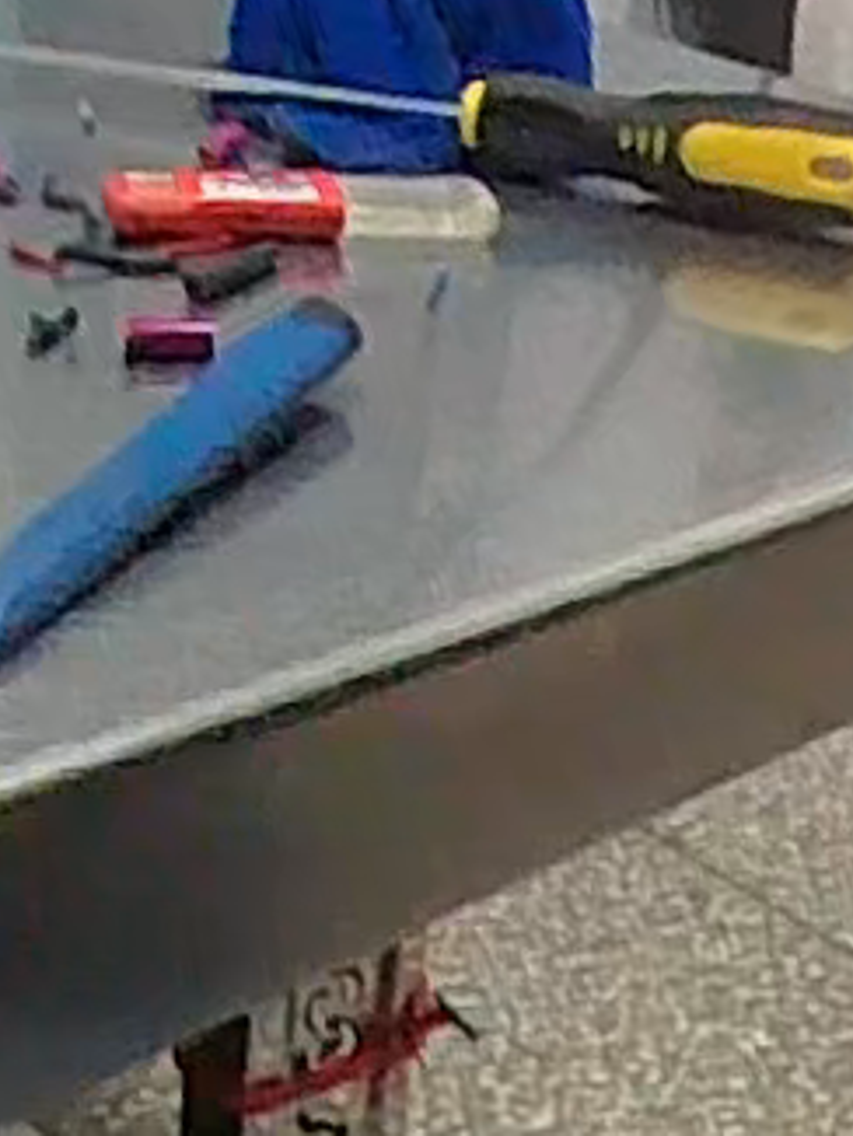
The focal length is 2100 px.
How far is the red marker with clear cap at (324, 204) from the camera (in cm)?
45.5
